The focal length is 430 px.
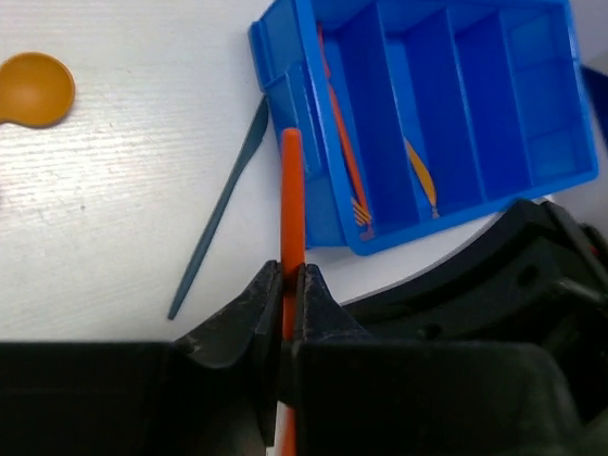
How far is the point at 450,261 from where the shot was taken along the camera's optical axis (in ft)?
0.503

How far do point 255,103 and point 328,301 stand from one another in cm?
26.9

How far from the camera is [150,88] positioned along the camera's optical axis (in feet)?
0.988

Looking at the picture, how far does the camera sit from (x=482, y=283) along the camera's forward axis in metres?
0.135

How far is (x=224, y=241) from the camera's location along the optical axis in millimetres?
324

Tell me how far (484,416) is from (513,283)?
101mm

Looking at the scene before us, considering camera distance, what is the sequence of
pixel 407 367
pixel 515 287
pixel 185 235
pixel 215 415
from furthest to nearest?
1. pixel 185 235
2. pixel 515 287
3. pixel 215 415
4. pixel 407 367

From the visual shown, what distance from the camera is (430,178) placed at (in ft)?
1.408

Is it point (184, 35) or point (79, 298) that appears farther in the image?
point (184, 35)

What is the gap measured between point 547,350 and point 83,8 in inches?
12.77

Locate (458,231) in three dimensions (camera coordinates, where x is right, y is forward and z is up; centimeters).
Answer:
(16.7, 45.9, -0.4)

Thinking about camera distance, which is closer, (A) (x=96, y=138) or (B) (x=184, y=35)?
(A) (x=96, y=138)

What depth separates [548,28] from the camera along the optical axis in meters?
0.454

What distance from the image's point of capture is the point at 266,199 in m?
0.344

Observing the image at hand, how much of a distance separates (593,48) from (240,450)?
647mm

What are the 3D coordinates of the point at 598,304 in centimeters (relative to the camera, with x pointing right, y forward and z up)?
(7.2, 10.3, -1.9)

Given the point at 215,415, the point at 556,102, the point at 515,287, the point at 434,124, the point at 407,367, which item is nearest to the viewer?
the point at 407,367

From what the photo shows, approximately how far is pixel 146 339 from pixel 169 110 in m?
0.163

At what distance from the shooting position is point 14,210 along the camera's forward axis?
0.257 meters

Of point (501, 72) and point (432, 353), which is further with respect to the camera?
point (501, 72)

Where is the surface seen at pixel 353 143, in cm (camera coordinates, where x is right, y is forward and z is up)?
(4.5, 38.5, 7.6)

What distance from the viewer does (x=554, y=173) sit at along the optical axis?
48.1 centimetres
